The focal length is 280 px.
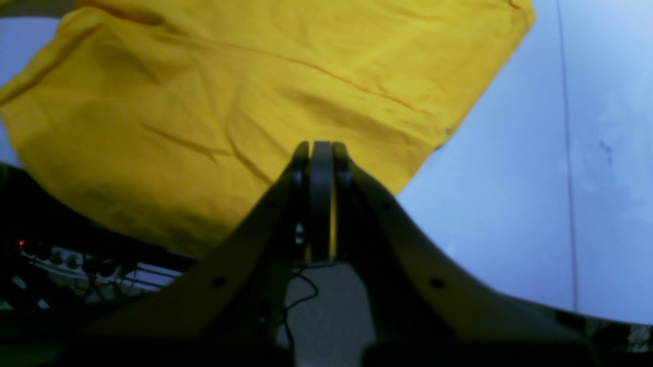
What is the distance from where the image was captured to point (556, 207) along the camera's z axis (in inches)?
7.68

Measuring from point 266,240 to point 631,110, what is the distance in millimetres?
332

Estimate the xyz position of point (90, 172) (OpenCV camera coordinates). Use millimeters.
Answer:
(-128, -6, 150)

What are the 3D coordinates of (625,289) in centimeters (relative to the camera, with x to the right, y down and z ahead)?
(20.3, 7.2, 18.7)

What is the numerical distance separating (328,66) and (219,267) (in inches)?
6.50

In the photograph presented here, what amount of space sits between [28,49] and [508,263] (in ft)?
1.06

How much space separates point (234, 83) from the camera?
0.17 m

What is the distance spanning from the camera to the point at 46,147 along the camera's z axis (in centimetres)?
15.0

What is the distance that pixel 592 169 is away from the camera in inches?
8.28

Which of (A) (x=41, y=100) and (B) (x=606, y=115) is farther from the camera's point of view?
(B) (x=606, y=115)

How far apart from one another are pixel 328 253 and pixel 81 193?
14.4 centimetres

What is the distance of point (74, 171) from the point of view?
14.9 cm

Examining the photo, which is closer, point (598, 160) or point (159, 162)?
point (159, 162)

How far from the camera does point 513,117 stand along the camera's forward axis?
8.28 inches

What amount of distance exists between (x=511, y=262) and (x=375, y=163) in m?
0.11

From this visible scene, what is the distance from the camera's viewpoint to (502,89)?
21.6cm

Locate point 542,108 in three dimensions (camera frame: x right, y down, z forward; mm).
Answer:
(168, -59, 217)

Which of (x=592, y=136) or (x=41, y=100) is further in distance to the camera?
(x=592, y=136)

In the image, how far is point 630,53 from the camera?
25.6 cm

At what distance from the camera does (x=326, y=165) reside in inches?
3.79

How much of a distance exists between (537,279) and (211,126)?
0.22m
